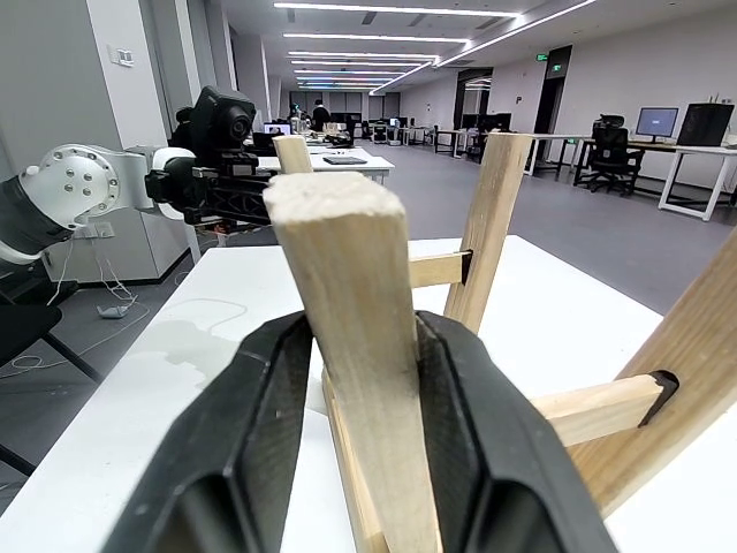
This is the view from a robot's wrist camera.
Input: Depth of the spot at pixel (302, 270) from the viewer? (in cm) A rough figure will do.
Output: roughly 8 centimeters
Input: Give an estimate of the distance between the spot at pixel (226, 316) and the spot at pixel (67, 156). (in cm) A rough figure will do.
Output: roughly 25 centimeters
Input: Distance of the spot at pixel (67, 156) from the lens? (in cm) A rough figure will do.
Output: roughly 28 centimeters
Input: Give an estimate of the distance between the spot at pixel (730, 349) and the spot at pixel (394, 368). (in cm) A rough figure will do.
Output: roughly 12 centimeters
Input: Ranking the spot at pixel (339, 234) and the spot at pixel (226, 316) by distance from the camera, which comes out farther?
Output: the spot at pixel (226, 316)
